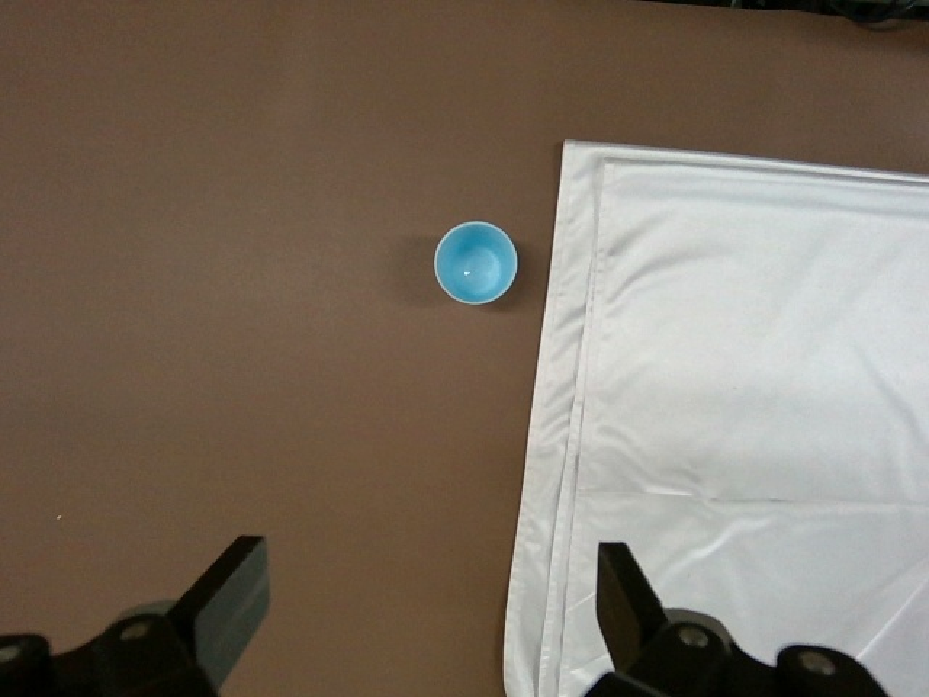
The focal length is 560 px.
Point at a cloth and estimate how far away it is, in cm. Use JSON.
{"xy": [730, 424], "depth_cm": 60.5}
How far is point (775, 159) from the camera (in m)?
0.59
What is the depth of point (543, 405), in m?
0.61
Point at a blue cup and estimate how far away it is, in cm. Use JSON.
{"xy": [475, 254], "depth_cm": 60.1}
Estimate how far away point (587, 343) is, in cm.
60.2
